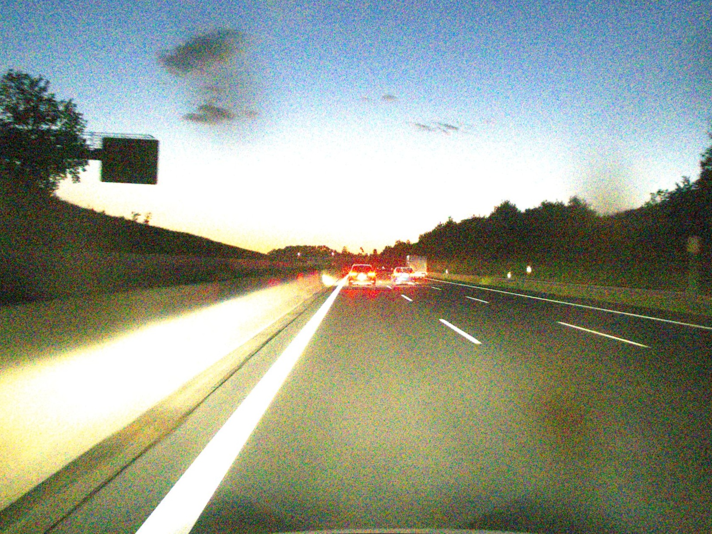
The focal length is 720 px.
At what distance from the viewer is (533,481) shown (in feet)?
17.3

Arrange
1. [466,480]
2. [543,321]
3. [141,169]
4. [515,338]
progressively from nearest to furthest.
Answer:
[466,480]
[515,338]
[543,321]
[141,169]

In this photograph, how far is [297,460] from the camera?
18.9ft

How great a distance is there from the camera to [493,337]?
15898mm

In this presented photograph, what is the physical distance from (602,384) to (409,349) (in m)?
4.64

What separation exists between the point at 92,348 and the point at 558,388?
18.8 ft

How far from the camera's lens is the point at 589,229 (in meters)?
72.8

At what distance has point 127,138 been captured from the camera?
48.0 m

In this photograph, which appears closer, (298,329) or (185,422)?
(185,422)

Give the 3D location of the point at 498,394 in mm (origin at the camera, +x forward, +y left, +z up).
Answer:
(8839, -1761, -1504)

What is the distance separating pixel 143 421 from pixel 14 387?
2198mm

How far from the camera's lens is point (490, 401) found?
8372 mm

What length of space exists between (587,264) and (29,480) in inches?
2127

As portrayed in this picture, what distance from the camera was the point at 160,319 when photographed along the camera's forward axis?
8910 millimetres

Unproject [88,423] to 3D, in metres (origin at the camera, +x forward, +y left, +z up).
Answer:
(6.07, 2.23, -1.25)

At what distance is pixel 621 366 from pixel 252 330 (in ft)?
24.8

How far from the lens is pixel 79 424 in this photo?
593 cm

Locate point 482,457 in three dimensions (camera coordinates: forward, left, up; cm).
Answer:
(593, -105, -150)

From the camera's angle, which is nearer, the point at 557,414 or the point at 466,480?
the point at 466,480

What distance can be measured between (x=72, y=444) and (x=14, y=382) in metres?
0.82

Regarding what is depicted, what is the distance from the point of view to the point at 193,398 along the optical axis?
850 cm

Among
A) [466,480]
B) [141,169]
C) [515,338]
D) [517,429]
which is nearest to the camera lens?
[466,480]

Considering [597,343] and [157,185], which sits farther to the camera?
[157,185]
